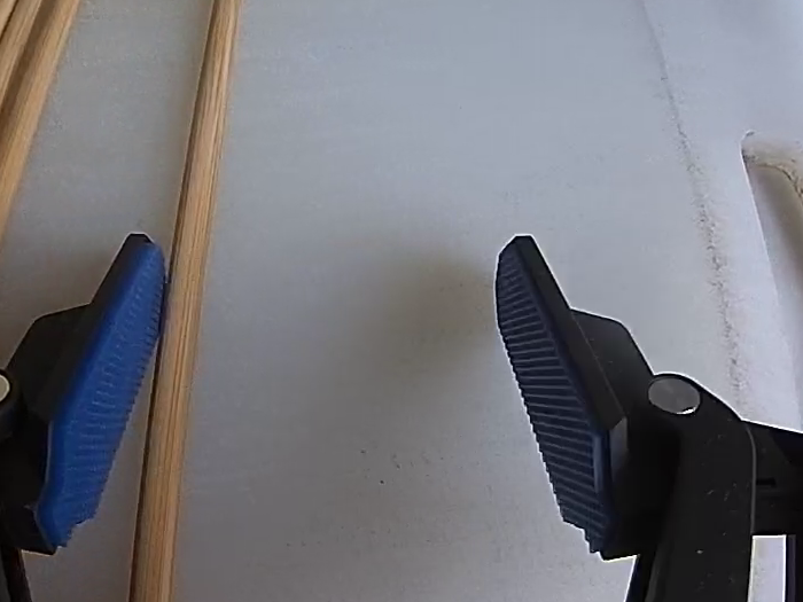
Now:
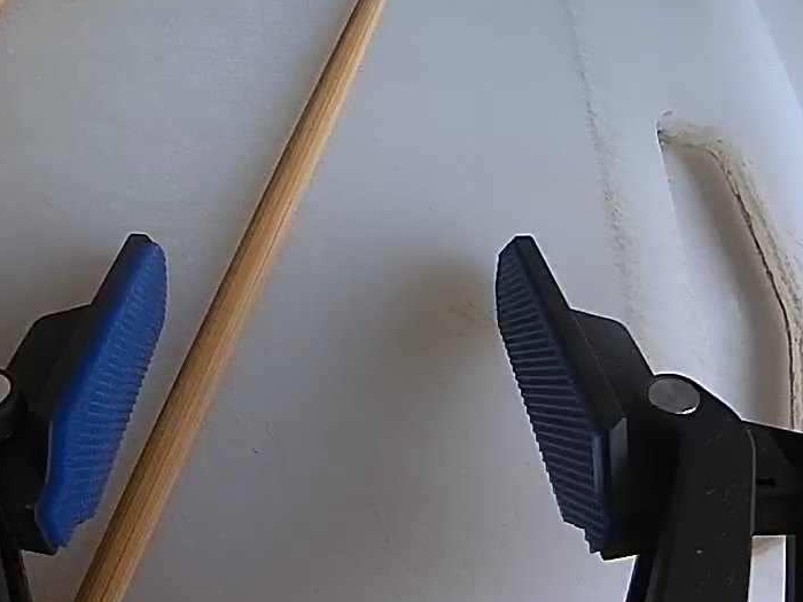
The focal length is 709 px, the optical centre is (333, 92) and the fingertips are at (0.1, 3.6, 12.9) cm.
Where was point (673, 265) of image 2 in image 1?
[763, 282]
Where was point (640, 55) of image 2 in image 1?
[720, 75]
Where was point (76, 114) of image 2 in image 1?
[166, 128]
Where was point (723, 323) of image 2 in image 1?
[799, 336]
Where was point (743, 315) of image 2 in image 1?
out of view
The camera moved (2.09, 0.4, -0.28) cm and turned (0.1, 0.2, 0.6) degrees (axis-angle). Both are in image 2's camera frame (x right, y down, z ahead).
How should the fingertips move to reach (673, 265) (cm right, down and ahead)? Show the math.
Same point in image 1: (763, 282)
Lens distortion: too large to triangulate
Depth by eye ≈ 12.7 cm
Right of the camera ≈ 6.8 cm
Down from the camera ≈ 3.5 cm
From the fingertips = (right, down, depth) - fingertips = (6.8, 3.5, 12.7) - (0.1, 3.6, 12.9) = (6.7, -0.1, -0.2) cm
Between the fingers? no
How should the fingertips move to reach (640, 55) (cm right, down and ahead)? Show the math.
Same point in image 1: (720, 75)
Lens distortion: too large to triangulate
Depth by eye ≈ 16.1 cm
Right of the camera ≈ 7.5 cm
Down from the camera ≈ -0.9 cm
From the fingertips = (right, down, depth) - fingertips = (7.5, -0.9, 16.1) - (0.1, 3.6, 12.9) = (7.4, -4.5, 3.2) cm
Between the fingers? no
